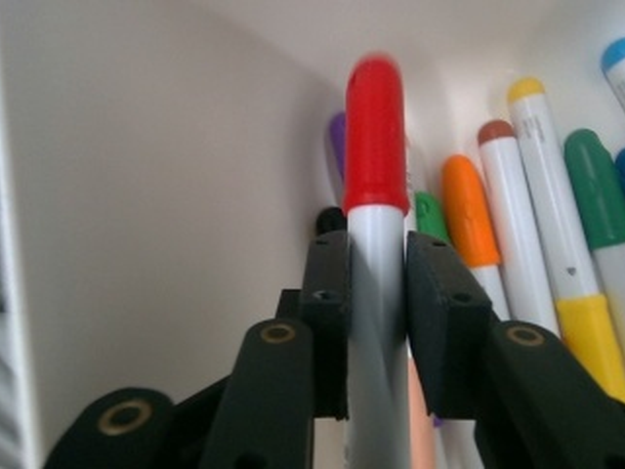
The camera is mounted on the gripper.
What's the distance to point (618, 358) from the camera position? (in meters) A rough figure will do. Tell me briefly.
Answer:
The z-distance from the camera to point (618, 358) is 0.15 m.
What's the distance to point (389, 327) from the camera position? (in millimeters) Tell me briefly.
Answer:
The camera is separated from point (389, 327) by 92 mm.
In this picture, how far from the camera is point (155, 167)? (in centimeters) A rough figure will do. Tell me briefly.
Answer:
Point (155, 167) appears at a camera distance of 9 cm.
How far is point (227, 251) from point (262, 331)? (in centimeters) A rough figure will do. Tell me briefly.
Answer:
As the crow flies, point (227, 251) to point (262, 331) is 4 cm.
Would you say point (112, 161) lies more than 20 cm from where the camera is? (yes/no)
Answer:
No.
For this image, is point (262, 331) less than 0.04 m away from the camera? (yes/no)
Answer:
No.
